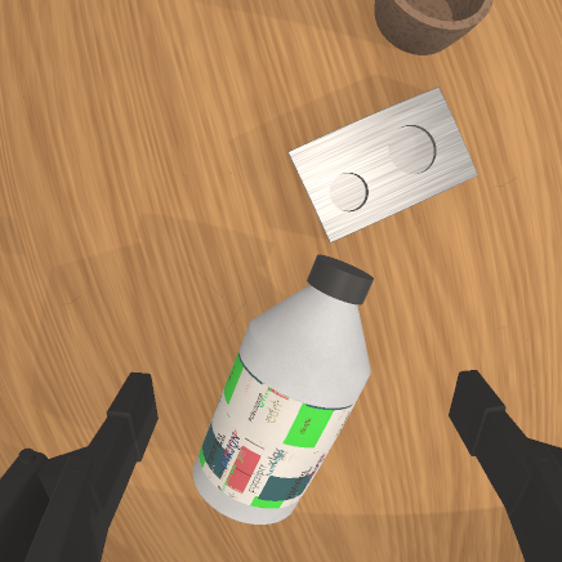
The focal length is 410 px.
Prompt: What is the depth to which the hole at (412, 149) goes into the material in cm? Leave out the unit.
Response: 0.5

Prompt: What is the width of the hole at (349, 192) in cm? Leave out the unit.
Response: 2.0

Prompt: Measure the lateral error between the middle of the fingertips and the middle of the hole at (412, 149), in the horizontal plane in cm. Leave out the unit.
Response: 10.7

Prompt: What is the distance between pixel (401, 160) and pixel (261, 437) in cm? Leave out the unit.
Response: 15.7

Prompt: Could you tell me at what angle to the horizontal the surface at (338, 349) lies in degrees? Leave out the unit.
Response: 40

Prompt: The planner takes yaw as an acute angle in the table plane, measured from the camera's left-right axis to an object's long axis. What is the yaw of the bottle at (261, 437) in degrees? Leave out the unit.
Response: 69

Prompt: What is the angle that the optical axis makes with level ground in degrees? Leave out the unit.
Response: 77

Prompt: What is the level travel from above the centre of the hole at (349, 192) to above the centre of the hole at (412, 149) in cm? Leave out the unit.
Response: 4.1

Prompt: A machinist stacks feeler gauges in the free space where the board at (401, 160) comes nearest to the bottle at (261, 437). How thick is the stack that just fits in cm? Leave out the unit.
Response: 0.8

